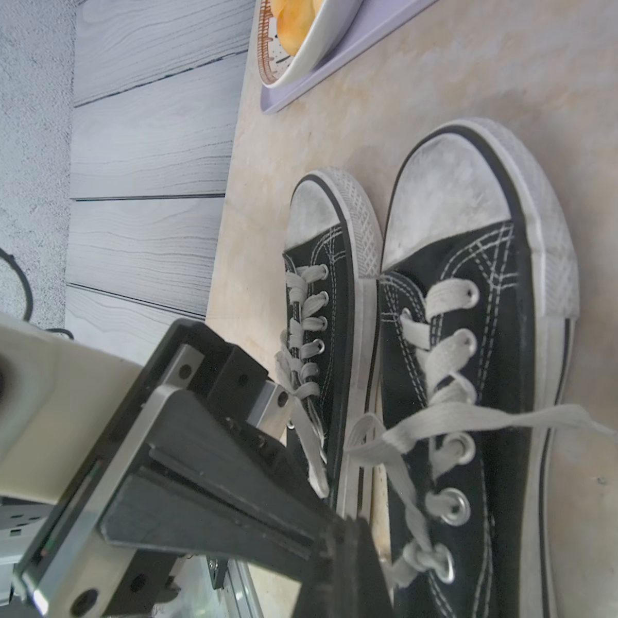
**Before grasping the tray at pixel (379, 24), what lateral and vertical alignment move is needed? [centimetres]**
right by 2.1, up by 15.1

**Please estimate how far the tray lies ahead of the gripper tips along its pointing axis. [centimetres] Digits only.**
22.9

